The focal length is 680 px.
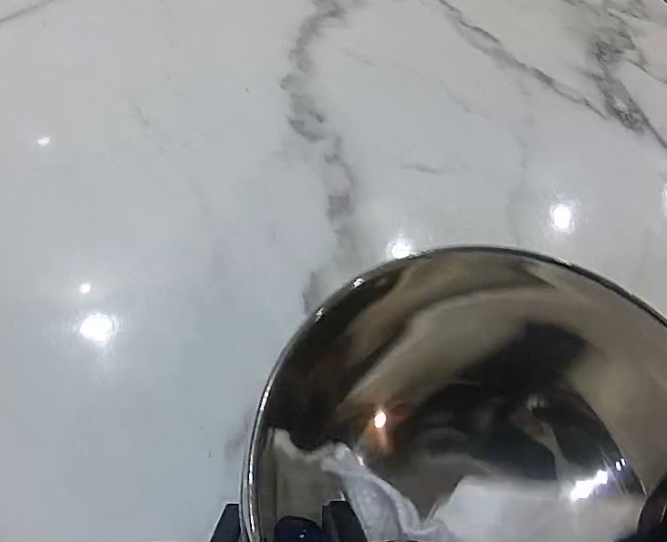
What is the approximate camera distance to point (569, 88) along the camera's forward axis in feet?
1.244

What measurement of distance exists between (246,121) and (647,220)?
198mm

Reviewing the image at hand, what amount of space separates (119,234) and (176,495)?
0.104 metres

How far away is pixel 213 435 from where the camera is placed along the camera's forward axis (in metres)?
0.202

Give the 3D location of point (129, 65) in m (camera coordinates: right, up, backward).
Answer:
(-0.099, 0.104, -0.316)

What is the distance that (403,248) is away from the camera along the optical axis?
0.267 meters

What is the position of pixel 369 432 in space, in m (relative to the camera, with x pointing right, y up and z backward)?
(0.010, -0.044, -0.184)

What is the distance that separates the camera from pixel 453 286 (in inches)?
7.42

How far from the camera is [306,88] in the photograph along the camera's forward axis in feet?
1.065

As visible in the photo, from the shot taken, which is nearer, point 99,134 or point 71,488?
point 71,488

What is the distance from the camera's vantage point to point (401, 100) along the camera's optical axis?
1.091 feet

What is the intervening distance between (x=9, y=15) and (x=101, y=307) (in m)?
0.218

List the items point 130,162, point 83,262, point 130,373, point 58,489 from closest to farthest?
point 58,489, point 130,373, point 83,262, point 130,162

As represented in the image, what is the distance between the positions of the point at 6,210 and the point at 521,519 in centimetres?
21.6

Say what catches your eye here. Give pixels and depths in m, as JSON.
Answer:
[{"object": "steel bowl", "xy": [462, 389], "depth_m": 0.197}, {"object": "marble table", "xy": [5, 206], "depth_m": 0.246}]

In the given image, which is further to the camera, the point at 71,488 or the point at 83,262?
the point at 83,262

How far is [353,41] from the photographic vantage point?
36.2 cm

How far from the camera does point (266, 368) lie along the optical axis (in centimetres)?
22.1
